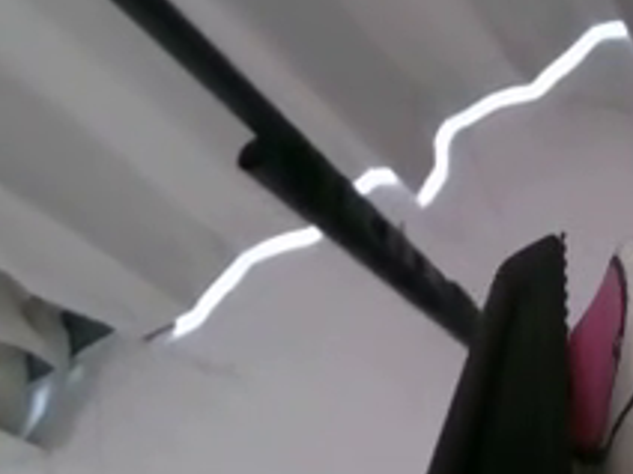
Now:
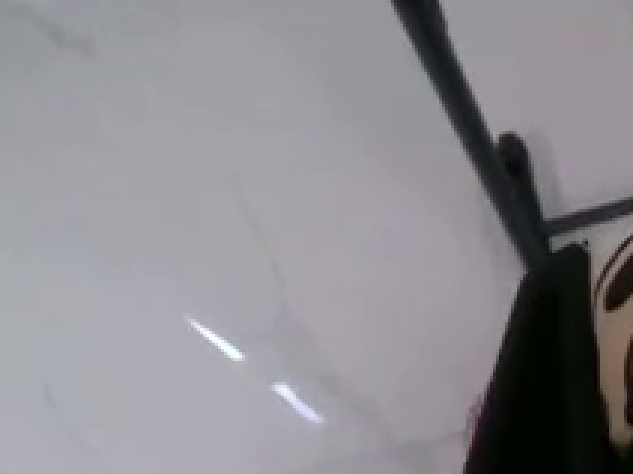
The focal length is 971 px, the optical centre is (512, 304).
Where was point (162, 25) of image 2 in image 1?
[287, 335]
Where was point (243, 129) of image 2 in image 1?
[370, 409]
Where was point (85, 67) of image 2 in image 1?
[232, 388]
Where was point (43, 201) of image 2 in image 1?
out of view
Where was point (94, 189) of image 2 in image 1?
out of view
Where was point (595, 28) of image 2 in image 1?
out of view
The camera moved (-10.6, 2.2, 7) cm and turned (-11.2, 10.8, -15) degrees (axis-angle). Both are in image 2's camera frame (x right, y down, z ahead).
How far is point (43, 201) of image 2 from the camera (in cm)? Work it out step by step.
In image 1: out of view, so can't triangulate
Depth by eye ≈ 127.7 cm
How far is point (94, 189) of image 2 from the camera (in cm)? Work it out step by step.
In image 1: out of view, so can't triangulate
Depth by eye ≈ 126.9 cm
